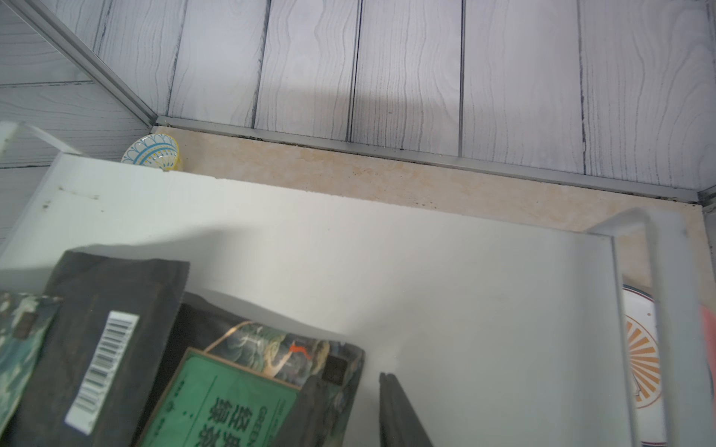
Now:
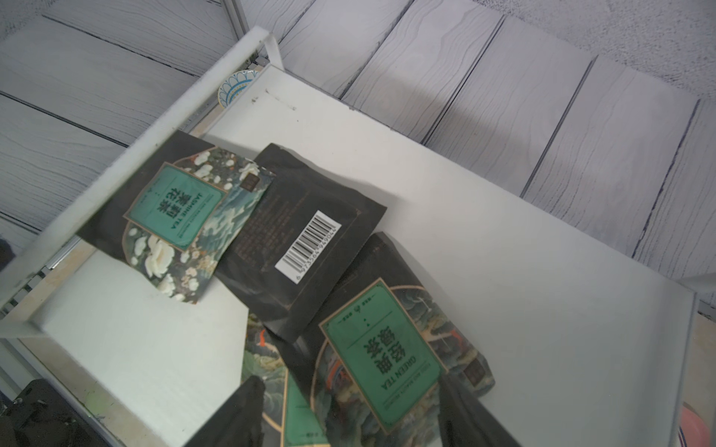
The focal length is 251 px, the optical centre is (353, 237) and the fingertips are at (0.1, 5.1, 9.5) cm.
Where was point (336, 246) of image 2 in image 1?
[135, 350]
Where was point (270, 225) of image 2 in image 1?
[58, 363]
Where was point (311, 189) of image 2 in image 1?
[103, 287]
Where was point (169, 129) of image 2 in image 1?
out of view
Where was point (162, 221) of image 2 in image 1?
out of view
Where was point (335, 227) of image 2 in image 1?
[132, 323]
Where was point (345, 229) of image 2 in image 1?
[144, 318]
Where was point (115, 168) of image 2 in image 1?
out of view
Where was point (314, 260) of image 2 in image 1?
[109, 386]
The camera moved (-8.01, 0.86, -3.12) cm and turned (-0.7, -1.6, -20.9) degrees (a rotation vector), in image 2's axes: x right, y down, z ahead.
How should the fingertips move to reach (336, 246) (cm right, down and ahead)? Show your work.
Match in image 1: (135, 350)
Lens distortion: small
Corrected for the turn = (135, 350) rotated by (0.7, 1.6, 20.9) degrees = (123, 262)
Disparity in x = 123 - 336 = -213 px
Pixels from centre = 123 - 353 = -230 px
Depth = (focal length · move right - pixels from centre · move ahead) / disparity = (251 · (-8.01) - (-230) · (-3.12)) / (-213) = (-2010.51 - 717.6) / (-213) = -2728.11 / (-213) = 12.8 cm
Right of the camera = (x - centre x) · depth / focal length = (336 - 353) · 12.8 / 251 = -0.9 cm
Down from the camera = (y - centre y) · depth / focal length = (246 - 237) · 12.8 / 251 = 0.5 cm
From the fingertips = (right, down, depth) - fingertips = (-0.9, 0.5, 12.8) - (0.1, 5.1, 9.5) = (-1.0, -4.6, 3.3) cm
Between the fingers? no
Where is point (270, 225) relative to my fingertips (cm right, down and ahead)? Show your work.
Match in image 1: (58, 363)
Lens distortion: small
Corrected for the turn = (58, 363) rotated by (0.7, 1.6, 20.9) degrees = (51, 247)
Disparity in x = 51 - 270 = -219 px
Pixels from centre = 51 - 353 = -302 px
Depth = (focal length · move right - pixels from centre · move ahead) / disparity = (251 · (-8.01) - (-302) · (-3.12)) / (-219) = (-2010.51 - 942.24) / (-219) = -2952.75 / (-219) = 13.5 cm
Right of the camera = (x - centre x) · depth / focal length = (270 - 353) · 13.5 / 251 = -4.5 cm
Down from the camera = (y - centre y) · depth / focal length = (225 - 237) · 13.5 / 251 = -0.6 cm
From the fingertips = (right, down, depth) - fingertips = (-4.5, -0.6, 13.5) - (0.1, 5.1, 9.5) = (-4.6, -5.7, 4.0) cm
Between the fingers? no
